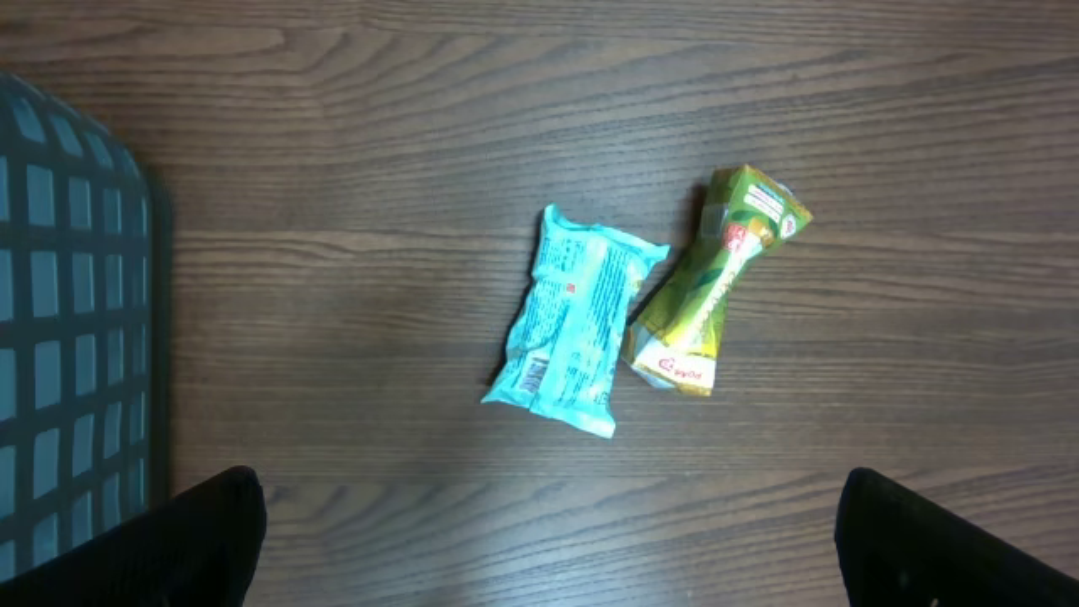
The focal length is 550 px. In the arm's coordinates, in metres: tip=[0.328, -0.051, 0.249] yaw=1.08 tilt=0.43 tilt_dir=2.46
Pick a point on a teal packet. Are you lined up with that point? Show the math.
Teal packet: at (594, 263)
Going straight down, the gripper lands at: (504, 346)
Offset right in the image: about 0.053 m
Offset up in the image: about 0.051 m
Image right, in the arm's axes = (cos(yaw), sin(yaw)) = (cos(1.08), sin(1.08)) = (0.471, 0.882)
Image up, in the arm's axes = (-sin(yaw), cos(yaw)) = (-0.882, 0.471)
Move = offset right * image right + offset up * image up = 0.053 * (0.471, 0.882) + 0.051 * (-0.882, 0.471) = (-0.020, 0.071) m
Target = tip + move = (0.328, -0.051) + (-0.020, 0.071) = (0.308, 0.020) m
Length of the move = sqrt((-0.020)^2 + 0.071^2) = 0.074 m
Lined up (within 0.02 m)? 0.074 >= 0.02, so no
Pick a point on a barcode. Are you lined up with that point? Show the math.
Barcode: at (536, 368)
Going straight down, the gripper lands at: (504, 346)
Offset right in the image: about 0.020 m
Offset up in the image: about -0.012 m
Image right, in the arm's axes = (cos(yaw), sin(yaw)) = (cos(1.08), sin(1.08)) = (0.471, 0.882)
Image up, in the arm's axes = (-sin(yaw), cos(yaw)) = (-0.882, 0.471)
Move = offset right * image right + offset up * image up = 0.020 * (0.471, 0.882) + (-0.012) * (-0.882, 0.471) = (0.020, 0.012) m
Target = tip + move = (0.328, -0.051) + (0.020, 0.012) = (0.348, -0.039) m
Length of the move = sqrt(0.020^2 + 0.012^2) = 0.023 m
Lined up (within 0.02 m)? 0.023 >= 0.02, so no
